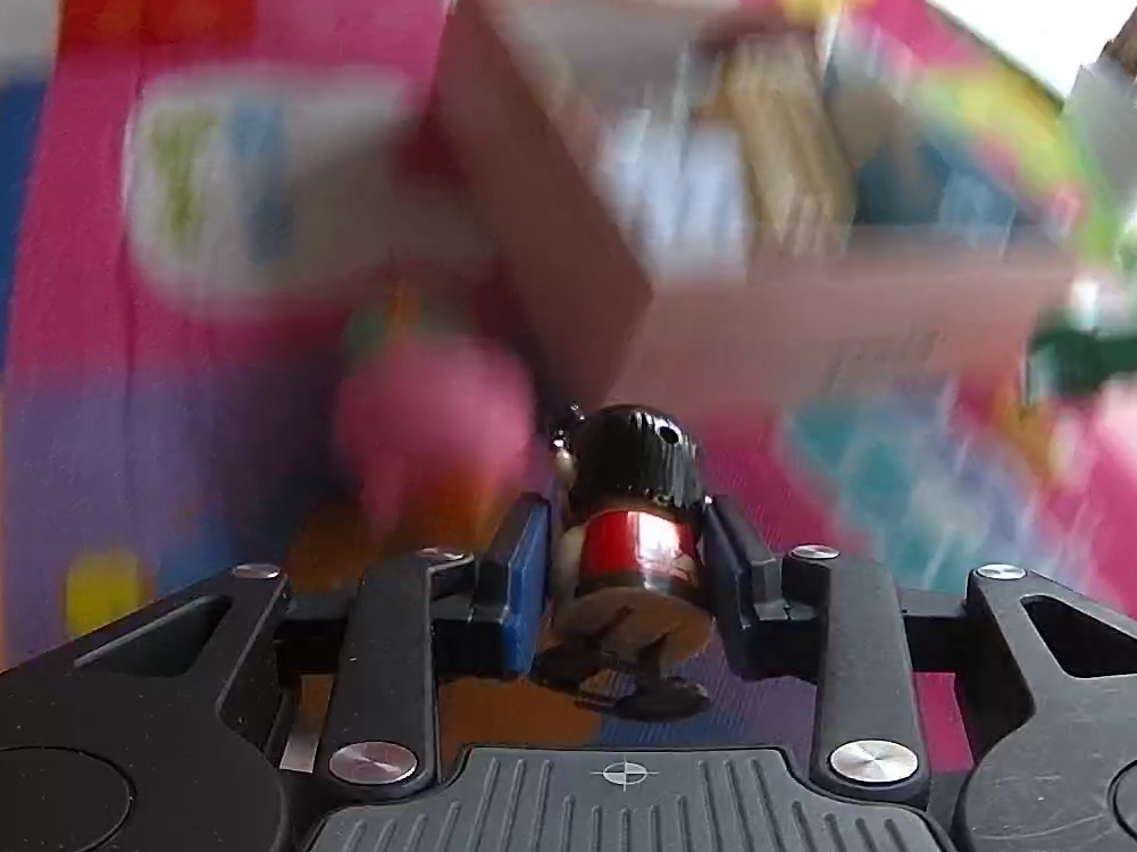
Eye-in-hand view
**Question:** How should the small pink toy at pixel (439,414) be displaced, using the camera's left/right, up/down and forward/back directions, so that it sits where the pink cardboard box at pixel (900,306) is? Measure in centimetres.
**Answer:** Right: 12.9 centimetres / up: 2.6 centimetres / forward: 6.0 centimetres

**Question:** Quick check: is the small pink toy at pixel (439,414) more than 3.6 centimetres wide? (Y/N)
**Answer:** Y

